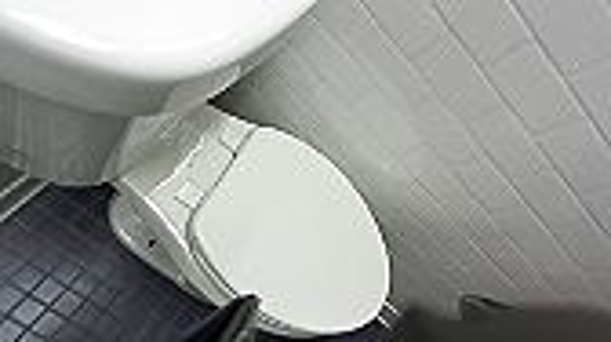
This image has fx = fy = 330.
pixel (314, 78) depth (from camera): 649 mm
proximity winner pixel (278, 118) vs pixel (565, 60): pixel (565, 60)
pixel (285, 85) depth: 695 mm
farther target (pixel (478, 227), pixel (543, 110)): pixel (478, 227)
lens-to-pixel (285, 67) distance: 661 mm
